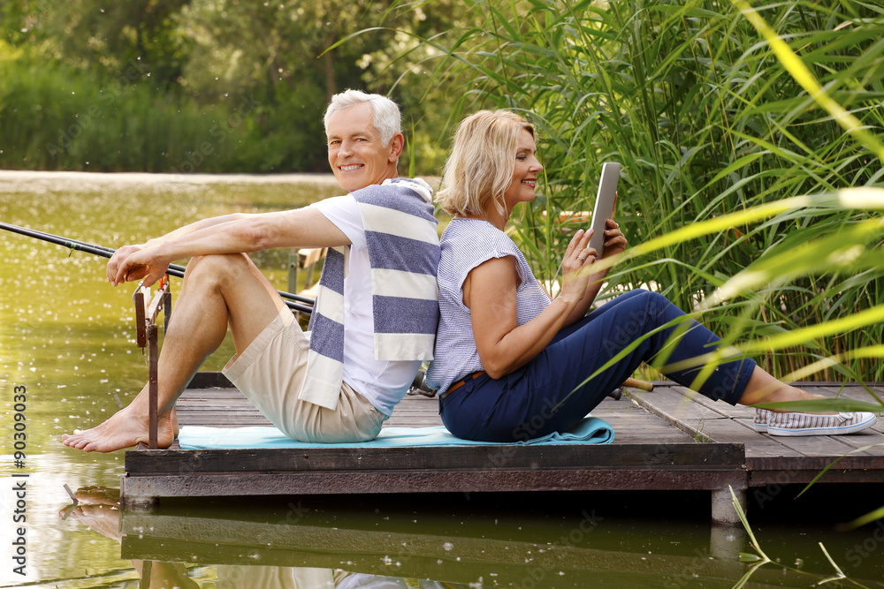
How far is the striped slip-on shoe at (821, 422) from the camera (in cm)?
582.0
